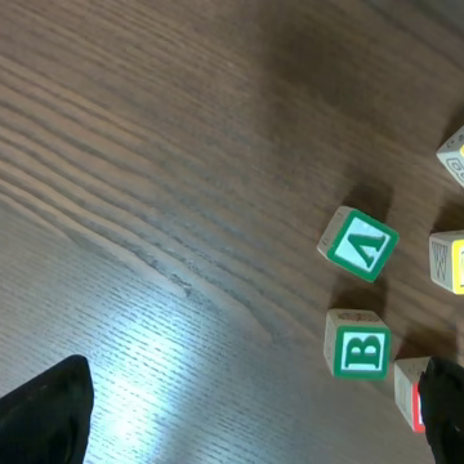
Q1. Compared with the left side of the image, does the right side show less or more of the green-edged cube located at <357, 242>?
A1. more

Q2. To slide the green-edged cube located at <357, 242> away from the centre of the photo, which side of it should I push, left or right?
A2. left

